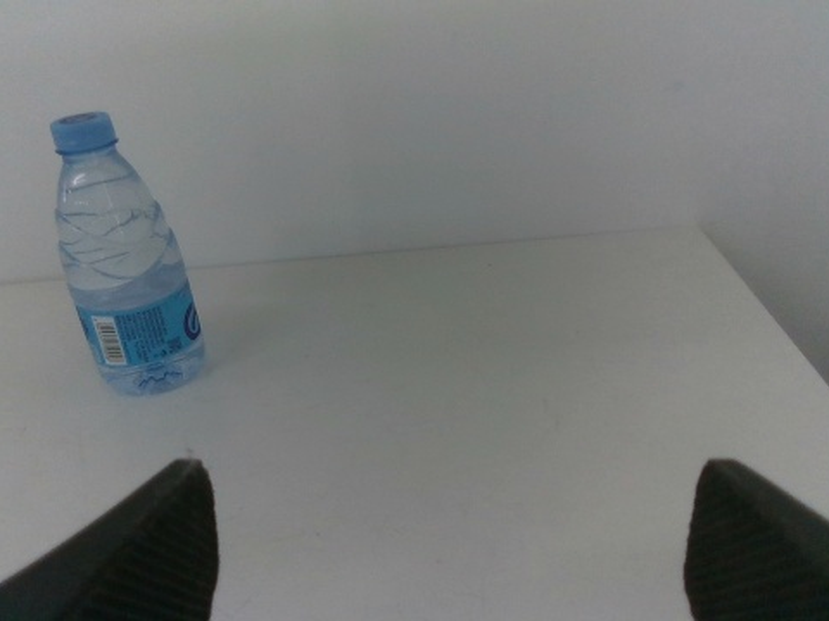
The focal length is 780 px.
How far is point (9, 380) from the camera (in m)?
0.52
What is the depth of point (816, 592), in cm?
8.5
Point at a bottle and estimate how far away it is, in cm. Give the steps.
Position in the image: (118, 242)
Endpoints: (73, 116), (164, 391)
Size in pixels = sqrt((164 - 73)^2 + (391 - 116)^2) = 290 px
Physical size ≈ 16.7 cm
Depth = focal length * physical size / size in pixels = 780 * 16.7 / 290 = 44.9 cm
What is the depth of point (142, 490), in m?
0.10
